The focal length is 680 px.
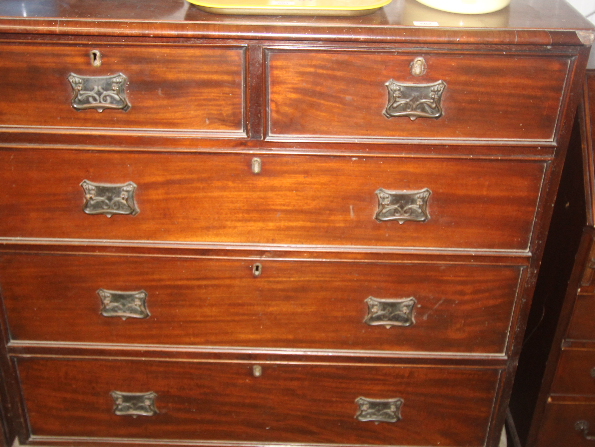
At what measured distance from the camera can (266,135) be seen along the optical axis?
1331mm

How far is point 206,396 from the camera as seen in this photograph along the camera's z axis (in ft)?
5.51

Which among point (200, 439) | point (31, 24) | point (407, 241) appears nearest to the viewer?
point (31, 24)

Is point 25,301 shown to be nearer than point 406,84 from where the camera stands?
No

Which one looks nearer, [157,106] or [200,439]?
[157,106]

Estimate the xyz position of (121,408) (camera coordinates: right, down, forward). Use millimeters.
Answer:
(-437, 460, 1689)

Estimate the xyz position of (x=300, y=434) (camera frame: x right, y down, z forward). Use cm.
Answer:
(1, 53, 174)

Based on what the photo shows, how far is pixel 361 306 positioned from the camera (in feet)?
5.09

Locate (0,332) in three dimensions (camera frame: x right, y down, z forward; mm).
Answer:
(-694, 255, 1583)

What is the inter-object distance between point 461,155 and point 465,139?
31 millimetres

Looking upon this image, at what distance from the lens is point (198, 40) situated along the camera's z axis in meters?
1.24

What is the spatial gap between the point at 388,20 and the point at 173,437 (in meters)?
1.15

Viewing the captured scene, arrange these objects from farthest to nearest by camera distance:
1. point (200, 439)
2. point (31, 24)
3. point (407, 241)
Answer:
point (200, 439), point (407, 241), point (31, 24)

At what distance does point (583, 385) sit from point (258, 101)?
110 cm

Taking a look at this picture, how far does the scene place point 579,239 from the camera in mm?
1518

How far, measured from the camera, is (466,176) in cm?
138

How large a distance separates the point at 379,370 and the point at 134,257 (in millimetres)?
636

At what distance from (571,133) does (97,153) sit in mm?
983

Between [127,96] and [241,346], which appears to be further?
[241,346]

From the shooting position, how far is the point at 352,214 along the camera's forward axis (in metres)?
1.43

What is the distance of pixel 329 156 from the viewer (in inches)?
53.5

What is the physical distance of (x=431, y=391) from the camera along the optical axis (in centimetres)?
167

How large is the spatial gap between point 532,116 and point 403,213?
31 centimetres
